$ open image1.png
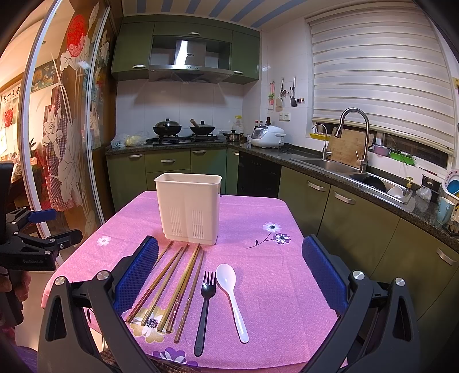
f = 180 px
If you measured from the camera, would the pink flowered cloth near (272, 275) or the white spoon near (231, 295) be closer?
the white spoon

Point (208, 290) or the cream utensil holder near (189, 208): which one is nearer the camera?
point (208, 290)

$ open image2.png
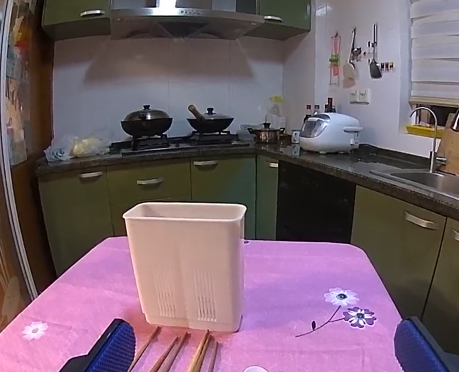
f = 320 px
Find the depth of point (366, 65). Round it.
approximately 169 cm

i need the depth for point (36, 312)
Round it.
approximately 41 cm

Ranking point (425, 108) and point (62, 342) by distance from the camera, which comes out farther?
point (425, 108)

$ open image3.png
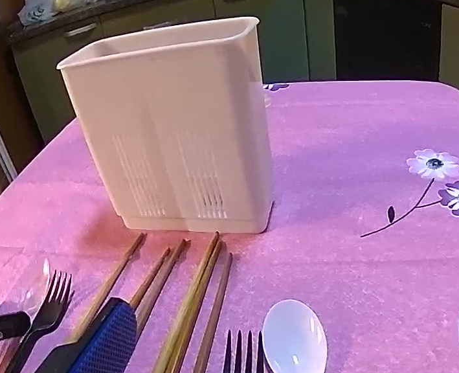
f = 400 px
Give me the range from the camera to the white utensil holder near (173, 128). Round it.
approximately 27 cm

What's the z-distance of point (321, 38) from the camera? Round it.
approximately 157 cm

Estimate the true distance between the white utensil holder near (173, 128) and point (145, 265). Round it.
approximately 11 cm

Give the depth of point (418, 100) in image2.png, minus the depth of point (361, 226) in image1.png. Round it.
81 cm

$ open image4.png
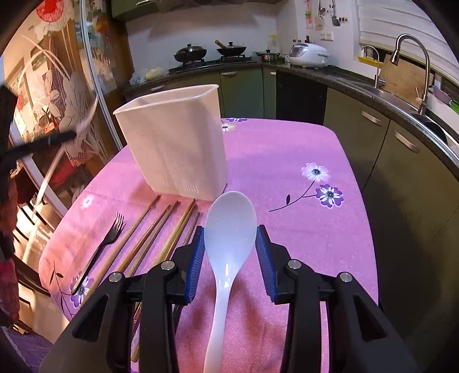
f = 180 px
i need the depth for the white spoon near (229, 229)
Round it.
approximately 12 cm

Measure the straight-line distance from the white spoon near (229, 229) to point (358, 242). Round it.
approximately 19 cm

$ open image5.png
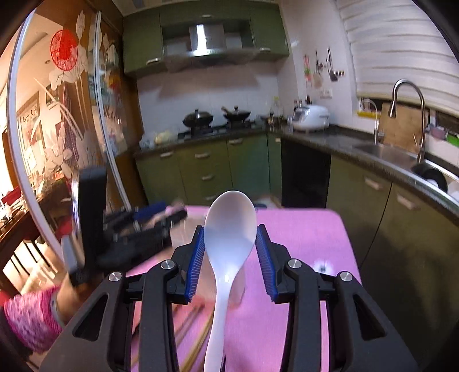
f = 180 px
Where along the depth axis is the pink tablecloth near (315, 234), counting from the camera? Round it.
approximately 39 cm

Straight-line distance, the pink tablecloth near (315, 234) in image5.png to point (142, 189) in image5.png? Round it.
approximately 165 cm

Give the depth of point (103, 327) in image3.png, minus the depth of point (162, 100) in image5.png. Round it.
-167 cm

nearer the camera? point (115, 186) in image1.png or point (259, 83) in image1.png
point (115, 186) in image1.png

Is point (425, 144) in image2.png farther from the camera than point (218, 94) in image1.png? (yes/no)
no

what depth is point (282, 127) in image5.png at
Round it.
approximately 159 cm

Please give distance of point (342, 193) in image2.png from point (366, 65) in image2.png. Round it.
approximately 100 cm

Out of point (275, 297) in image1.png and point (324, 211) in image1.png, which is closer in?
point (275, 297) in image1.png

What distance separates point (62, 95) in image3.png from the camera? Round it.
approximately 158 cm

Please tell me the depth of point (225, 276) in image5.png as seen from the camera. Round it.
approximately 11 cm

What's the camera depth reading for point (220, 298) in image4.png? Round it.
approximately 10 cm

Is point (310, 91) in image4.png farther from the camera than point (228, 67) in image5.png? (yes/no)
no

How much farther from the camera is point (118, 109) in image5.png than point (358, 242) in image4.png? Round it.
108 cm

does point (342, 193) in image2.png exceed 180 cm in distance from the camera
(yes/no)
no

